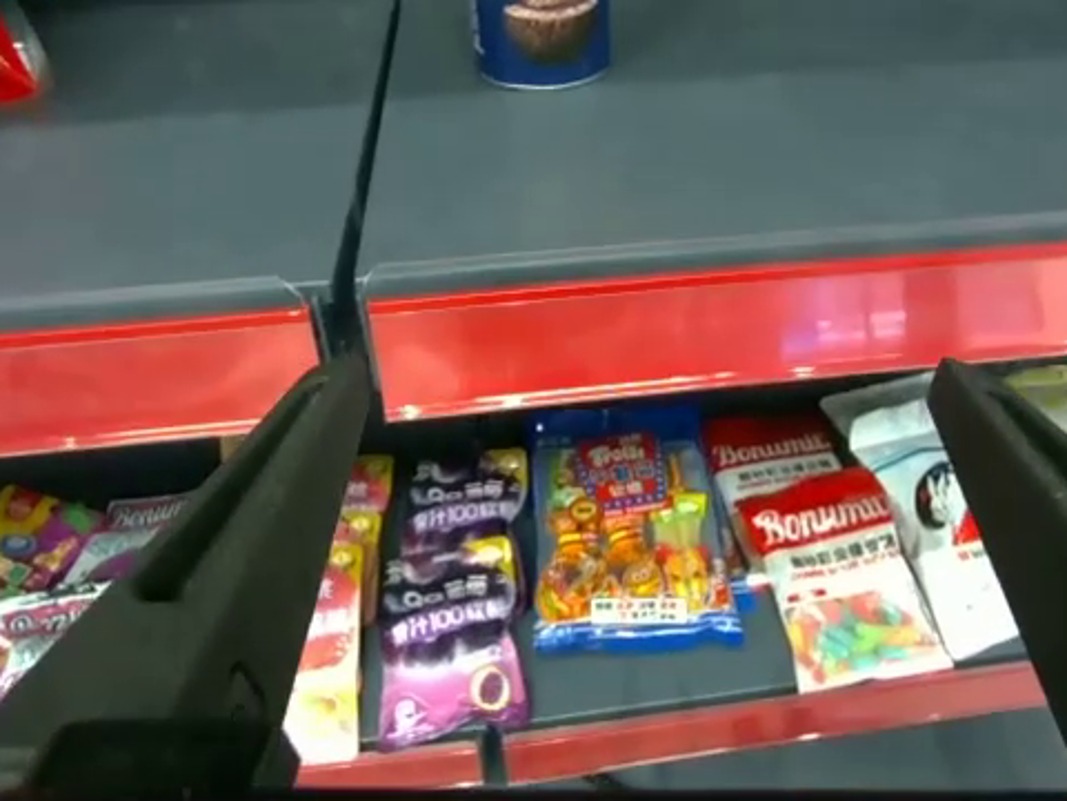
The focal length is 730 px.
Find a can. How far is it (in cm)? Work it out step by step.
Location: (539, 36)
Endpoints: (474, 44), (610, 44)
Apparent span = 610 - 474 = 136 px
Real span ≈ 6.3 cm
Depth = focal length · real span / apparent span = 730 · 6.3 / 136 = 33.8 cm
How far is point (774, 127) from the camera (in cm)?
30.4
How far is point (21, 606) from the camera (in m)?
0.582
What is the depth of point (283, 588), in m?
0.090
